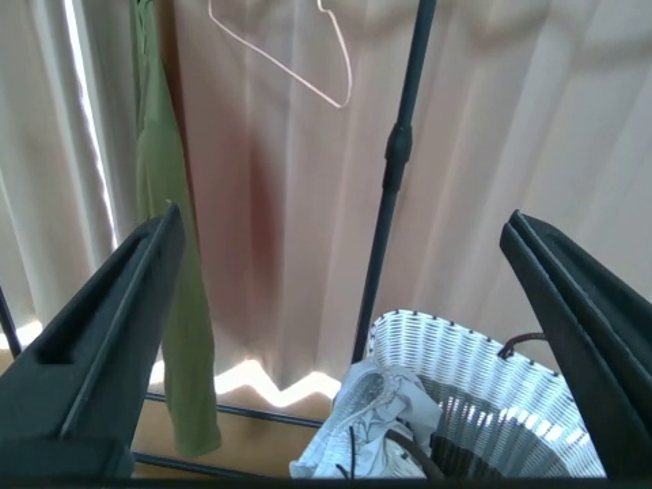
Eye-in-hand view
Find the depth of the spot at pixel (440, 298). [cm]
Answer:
about 107.4 cm
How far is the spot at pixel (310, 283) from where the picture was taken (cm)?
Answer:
about 105.0 cm
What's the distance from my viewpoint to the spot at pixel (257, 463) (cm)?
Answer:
about 101.7 cm
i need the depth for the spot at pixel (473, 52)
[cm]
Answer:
about 74.5 cm
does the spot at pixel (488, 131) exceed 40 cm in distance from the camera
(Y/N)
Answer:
Y
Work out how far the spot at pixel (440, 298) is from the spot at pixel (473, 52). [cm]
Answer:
about 55.9 cm
